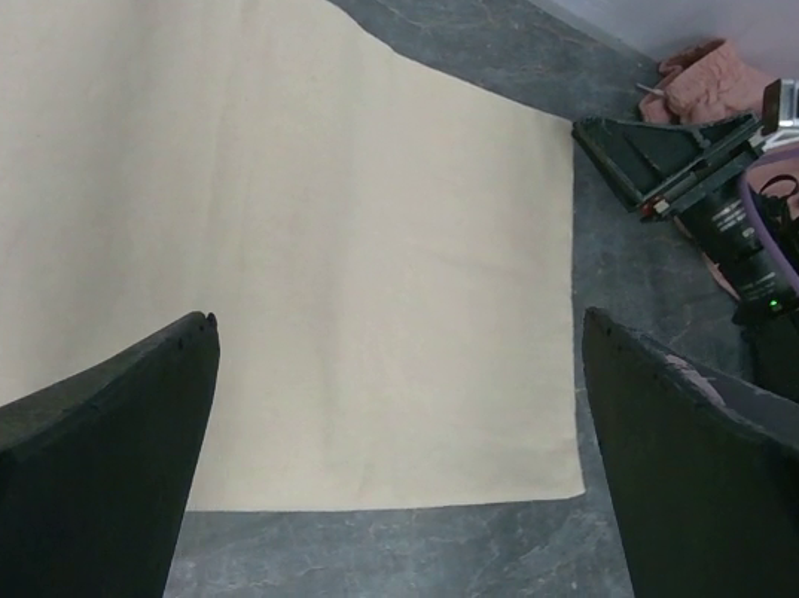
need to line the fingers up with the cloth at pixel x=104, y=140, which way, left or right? The cloth at pixel x=104, y=140? left.
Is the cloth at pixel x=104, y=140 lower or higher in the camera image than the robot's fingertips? In the camera image, the cloth at pixel x=104, y=140 appears higher than the robot's fingertips.
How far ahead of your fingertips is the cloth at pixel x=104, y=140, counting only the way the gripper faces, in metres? I'd say 0.178 m.
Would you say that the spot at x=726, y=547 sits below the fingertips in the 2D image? Yes.
